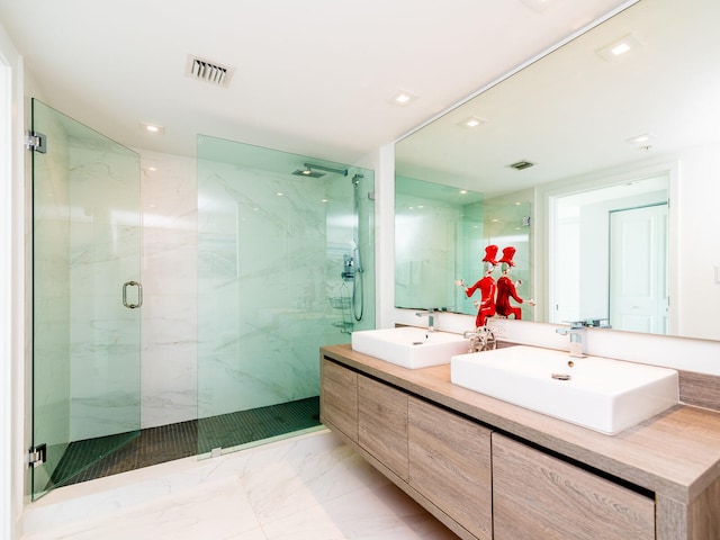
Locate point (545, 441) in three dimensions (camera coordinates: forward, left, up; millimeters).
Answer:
(996, -518, -480)

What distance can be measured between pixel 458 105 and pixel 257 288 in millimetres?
1789

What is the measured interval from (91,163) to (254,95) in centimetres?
128

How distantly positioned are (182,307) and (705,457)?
307 centimetres

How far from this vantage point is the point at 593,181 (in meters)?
1.55

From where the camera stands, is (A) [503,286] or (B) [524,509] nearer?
(B) [524,509]

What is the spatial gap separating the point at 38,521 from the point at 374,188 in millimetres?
2689

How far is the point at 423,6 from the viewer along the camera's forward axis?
1341mm

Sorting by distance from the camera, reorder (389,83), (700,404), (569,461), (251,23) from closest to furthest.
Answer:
(569,461)
(700,404)
(251,23)
(389,83)

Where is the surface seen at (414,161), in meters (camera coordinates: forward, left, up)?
(2.50, -0.38, 0.76)

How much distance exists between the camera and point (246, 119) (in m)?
2.26

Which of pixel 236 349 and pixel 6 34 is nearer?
pixel 6 34

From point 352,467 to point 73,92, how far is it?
106 inches

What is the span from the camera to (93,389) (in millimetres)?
2402

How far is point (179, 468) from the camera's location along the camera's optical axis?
6.72 ft

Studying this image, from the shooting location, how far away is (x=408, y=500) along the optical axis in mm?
1897

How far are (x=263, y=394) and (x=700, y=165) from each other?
2.70 meters

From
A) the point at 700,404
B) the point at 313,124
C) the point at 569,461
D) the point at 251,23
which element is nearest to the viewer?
the point at 569,461

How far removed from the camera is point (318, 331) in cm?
278

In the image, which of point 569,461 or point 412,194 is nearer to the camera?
point 569,461

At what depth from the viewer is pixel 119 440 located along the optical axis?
7.98ft

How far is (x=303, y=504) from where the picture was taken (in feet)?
6.16

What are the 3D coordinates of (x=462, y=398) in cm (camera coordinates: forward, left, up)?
(128, -37, -46)
